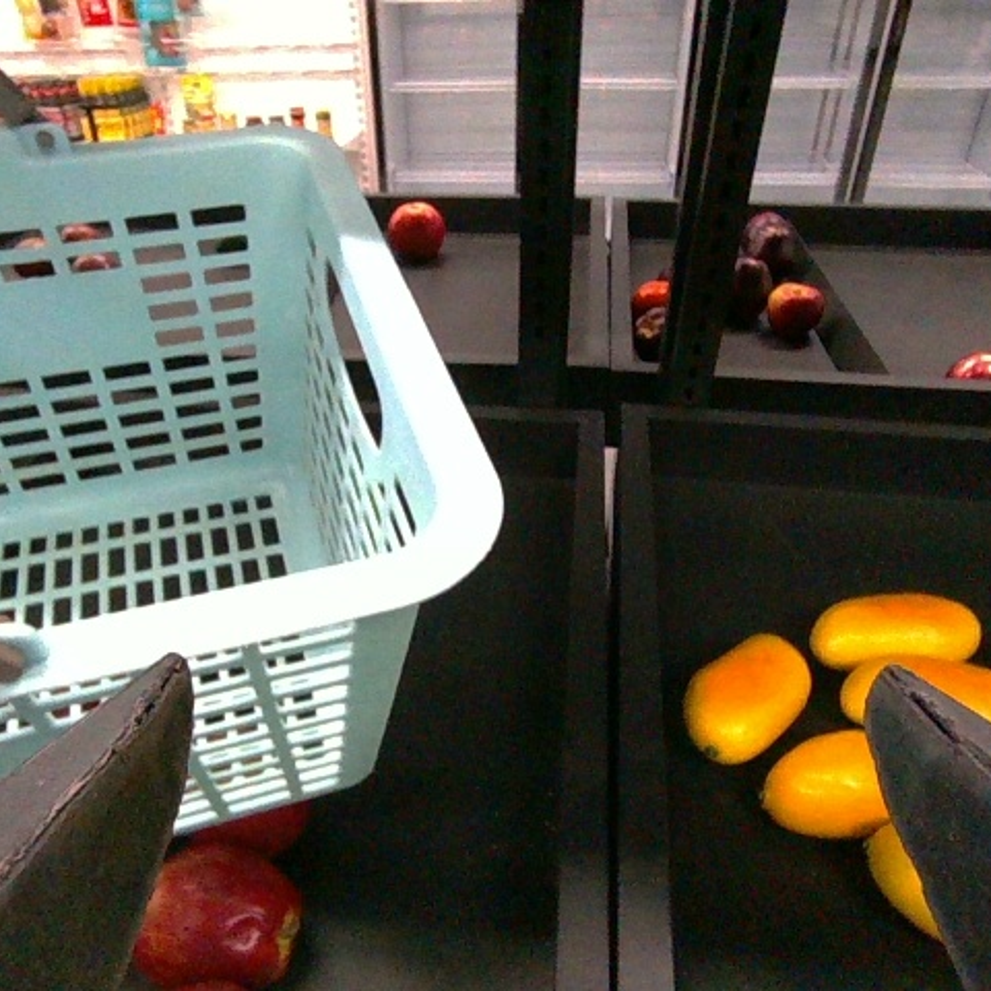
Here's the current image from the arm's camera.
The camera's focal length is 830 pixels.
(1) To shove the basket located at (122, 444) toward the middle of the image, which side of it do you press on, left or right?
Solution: left
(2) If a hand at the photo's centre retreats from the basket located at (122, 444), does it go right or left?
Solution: right
